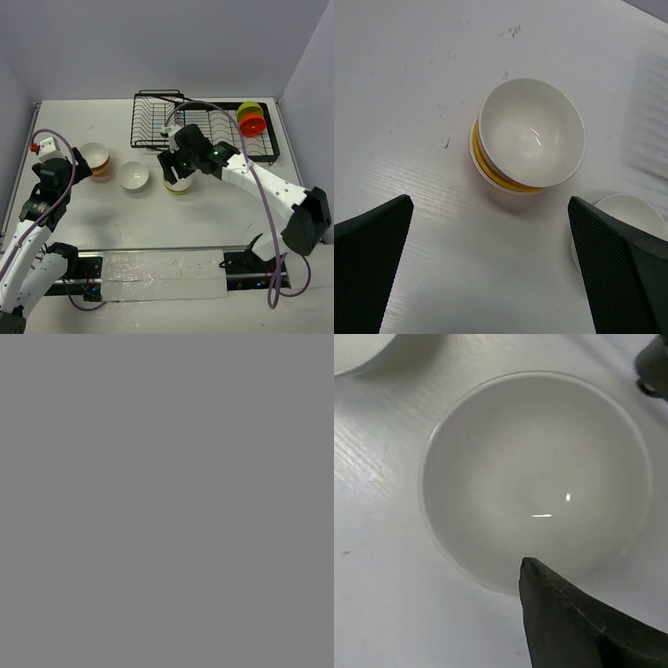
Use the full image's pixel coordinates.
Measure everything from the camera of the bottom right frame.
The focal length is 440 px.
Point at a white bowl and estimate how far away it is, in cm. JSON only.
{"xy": [535, 474], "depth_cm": 29.6}
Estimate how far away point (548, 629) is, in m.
0.108
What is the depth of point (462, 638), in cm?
32.6
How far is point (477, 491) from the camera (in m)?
0.286
